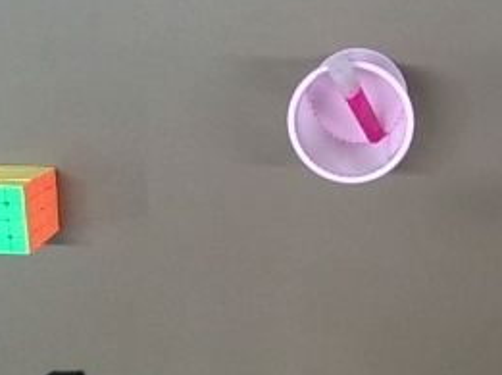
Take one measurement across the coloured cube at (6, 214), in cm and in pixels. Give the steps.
Actual size ≈ 7.5 cm
Edge pixels: (6, 166), (6, 252)
Size in pixels = 252 - 166 = 86 px
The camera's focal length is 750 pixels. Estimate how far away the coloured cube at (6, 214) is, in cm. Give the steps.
Depth = focal length * actual size / size in pixels = 750 * 7.5 / 86 = 65.4 cm
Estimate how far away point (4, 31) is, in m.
0.63
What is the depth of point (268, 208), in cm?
65.3
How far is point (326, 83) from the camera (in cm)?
60.9
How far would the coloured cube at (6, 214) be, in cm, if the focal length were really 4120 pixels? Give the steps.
Depth = focal length * actual size / size in pixels = 4120 * 7.5 / 86 = 359.3 cm
